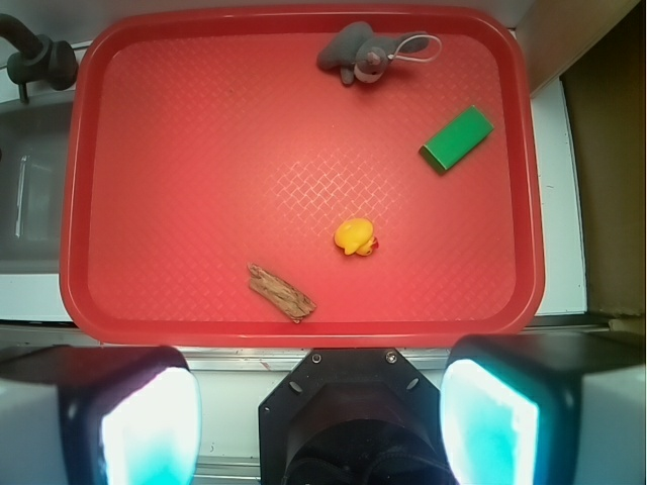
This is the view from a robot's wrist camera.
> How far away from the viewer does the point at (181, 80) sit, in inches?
Depth: 11.9 inches.
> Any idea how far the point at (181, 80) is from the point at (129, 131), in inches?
Approximately 2.7 inches.
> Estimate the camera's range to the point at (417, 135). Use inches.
11.7 inches.
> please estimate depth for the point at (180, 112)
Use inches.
The camera is 11.8 inches from the point at (180, 112).
